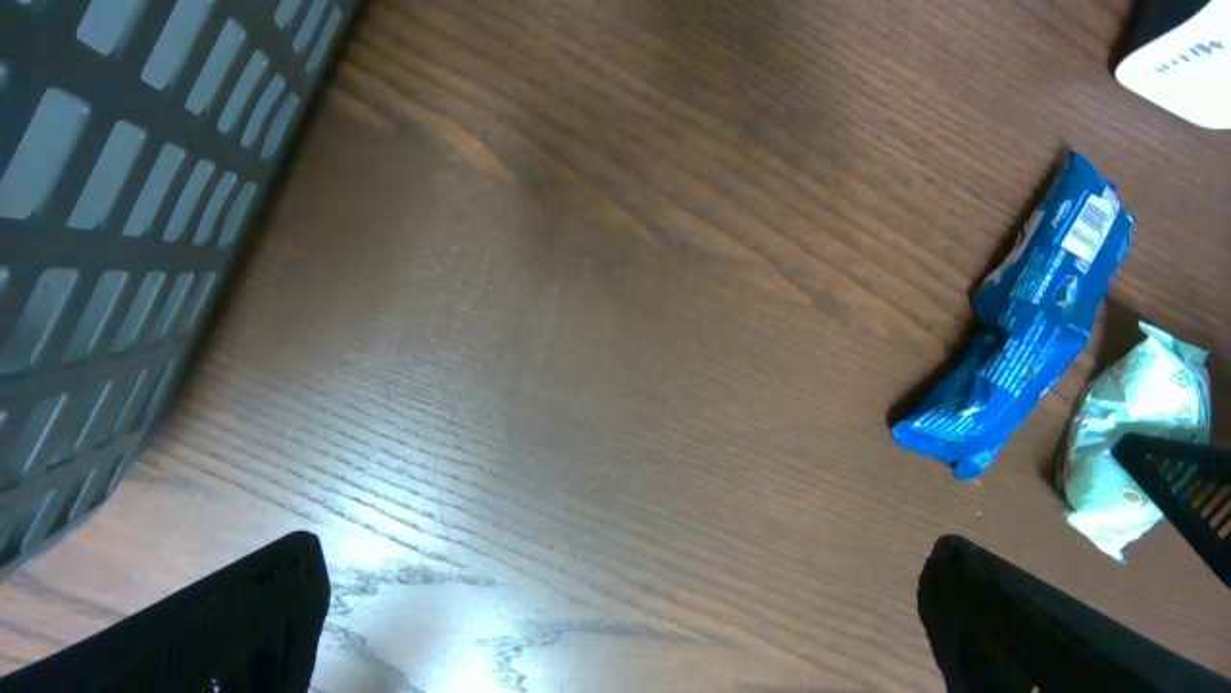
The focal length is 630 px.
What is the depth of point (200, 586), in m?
0.07
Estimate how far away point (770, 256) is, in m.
0.31
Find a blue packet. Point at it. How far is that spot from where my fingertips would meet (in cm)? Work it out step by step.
Where the fingertips would meet: pixel (612, 569), depth ≈ 9.5 cm
Blue packet: pixel (1041, 295), depth ≈ 29.9 cm
Forward = object depth - fingertip depth = 29.9 - 9.5 = 20.4 cm
Right of the fingertips ≈ 20.5 cm
Down from the fingertips ≈ -5.9 cm
Straight-line distance = sqrt(forward^2 + right^2 + down^2) = sqrt(20.4^2 + 20.5^2 + (-5.9)^2) = 29.5 cm
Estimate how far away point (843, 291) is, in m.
0.32
